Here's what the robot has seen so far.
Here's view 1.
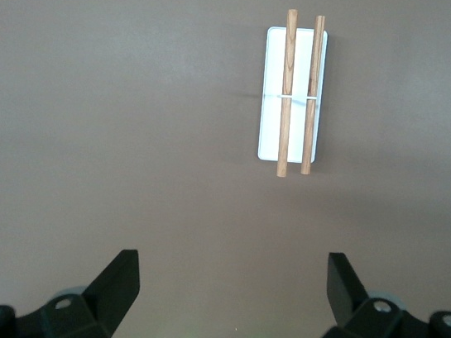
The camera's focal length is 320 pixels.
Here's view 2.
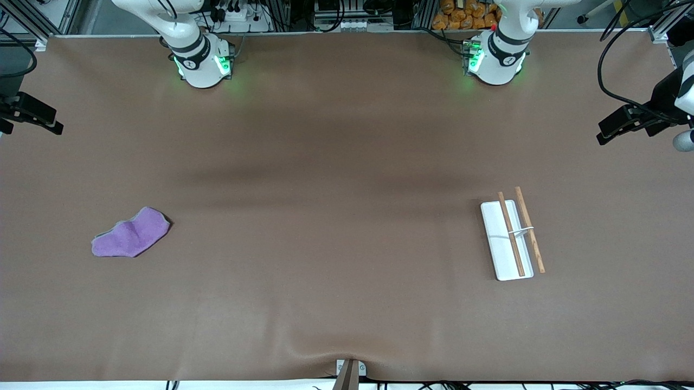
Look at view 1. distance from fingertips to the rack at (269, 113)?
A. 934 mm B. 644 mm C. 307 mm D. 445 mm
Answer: D. 445 mm
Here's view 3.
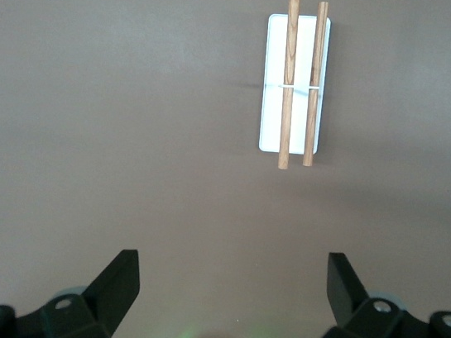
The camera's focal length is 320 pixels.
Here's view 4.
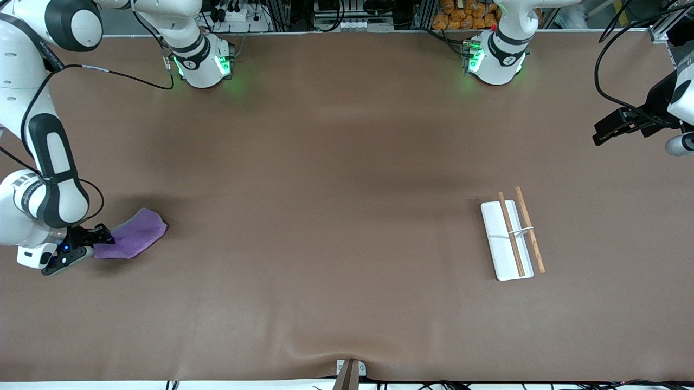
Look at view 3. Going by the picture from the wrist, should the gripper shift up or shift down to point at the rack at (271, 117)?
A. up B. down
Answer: A. up
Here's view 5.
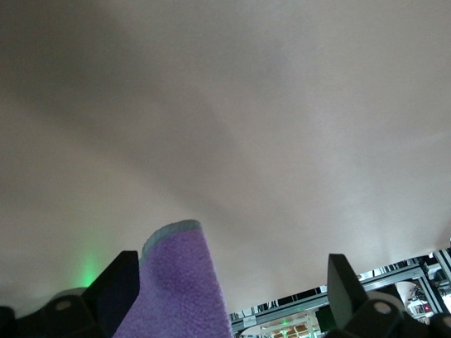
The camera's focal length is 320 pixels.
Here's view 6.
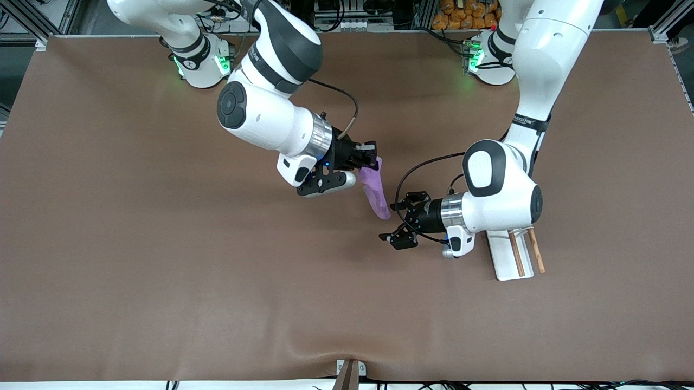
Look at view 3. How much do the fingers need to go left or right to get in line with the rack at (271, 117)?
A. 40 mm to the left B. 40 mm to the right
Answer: B. 40 mm to the right
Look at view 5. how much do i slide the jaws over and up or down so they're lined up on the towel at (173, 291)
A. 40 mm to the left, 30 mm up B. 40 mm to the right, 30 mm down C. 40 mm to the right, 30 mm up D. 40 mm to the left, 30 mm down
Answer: D. 40 mm to the left, 30 mm down
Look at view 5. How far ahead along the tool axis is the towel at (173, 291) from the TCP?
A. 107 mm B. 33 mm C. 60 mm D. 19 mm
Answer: B. 33 mm
